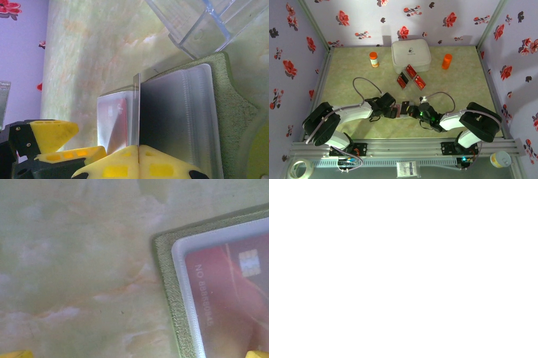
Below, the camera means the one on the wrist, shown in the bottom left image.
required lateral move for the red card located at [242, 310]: right
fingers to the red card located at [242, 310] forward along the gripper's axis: 0.5 inches
